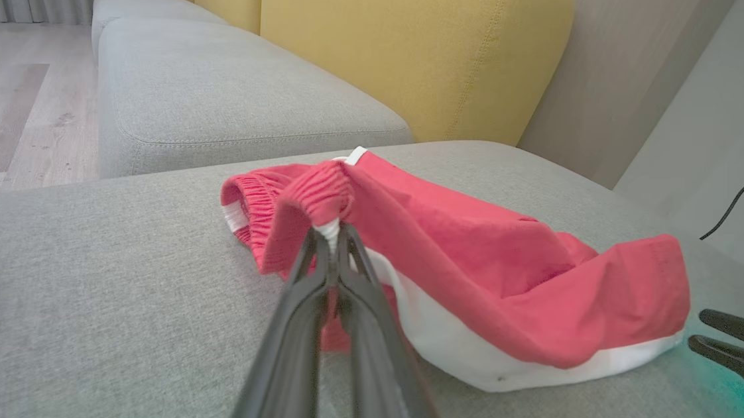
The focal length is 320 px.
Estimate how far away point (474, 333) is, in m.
0.139
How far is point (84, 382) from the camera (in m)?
0.131
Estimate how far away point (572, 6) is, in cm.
64.9
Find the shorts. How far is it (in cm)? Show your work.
Pixel: (477, 265)
Endpoints: (225, 212), (677, 341)
Size in pixels = sqrt((677 - 225)^2 + (341 - 212)^2) = 470 px
True size: about 31.6 cm
Distance from the camera = focal length * true size / size in pixels = 320 * 31.6 / 470 = 21.5 cm
